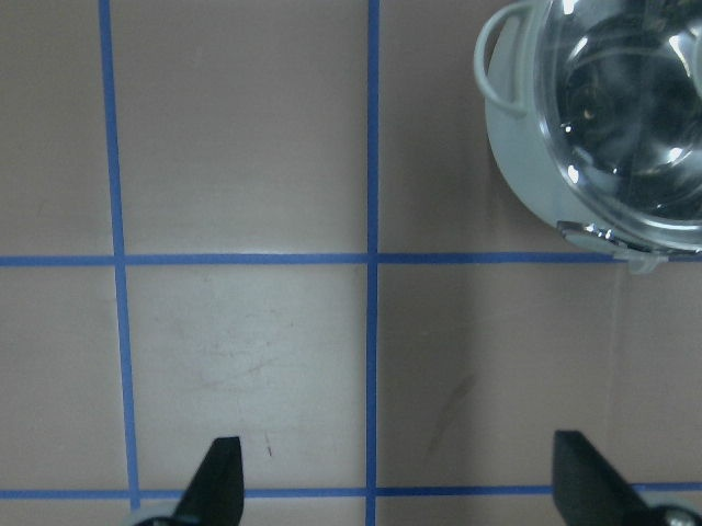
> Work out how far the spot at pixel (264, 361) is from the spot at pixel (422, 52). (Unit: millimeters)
approx. 325 millimeters
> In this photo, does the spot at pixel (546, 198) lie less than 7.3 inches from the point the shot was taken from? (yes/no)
no
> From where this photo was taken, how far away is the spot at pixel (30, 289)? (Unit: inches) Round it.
approx. 19 inches
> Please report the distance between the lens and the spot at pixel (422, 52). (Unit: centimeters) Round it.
approx. 46 centimeters
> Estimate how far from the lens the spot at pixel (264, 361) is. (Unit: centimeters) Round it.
approx. 49 centimeters
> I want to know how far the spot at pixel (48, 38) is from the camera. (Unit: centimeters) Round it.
approx. 45 centimeters
